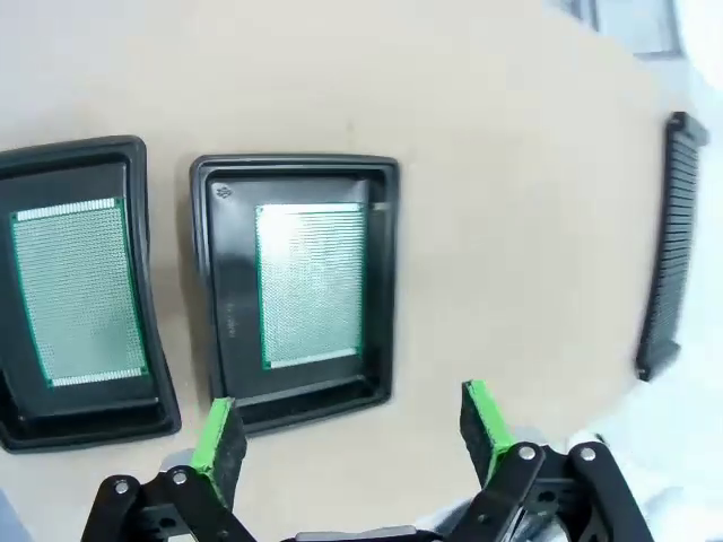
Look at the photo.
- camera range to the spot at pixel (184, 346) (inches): 10.3
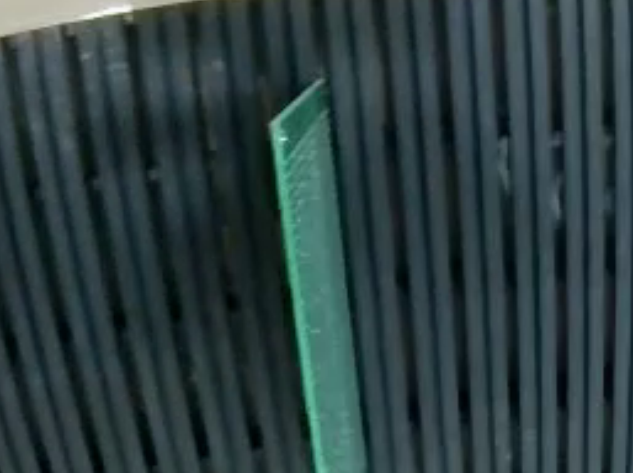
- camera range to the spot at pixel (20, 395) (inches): 9.5
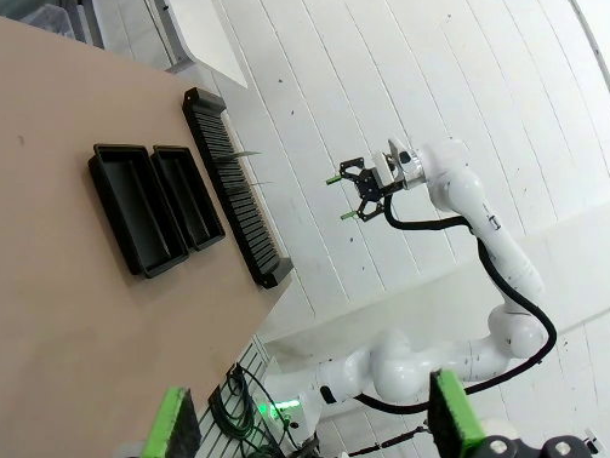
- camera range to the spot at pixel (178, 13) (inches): 46.3
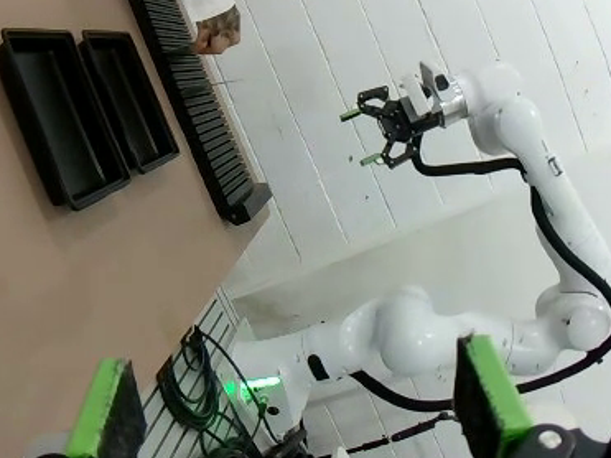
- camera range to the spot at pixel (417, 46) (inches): 80.0
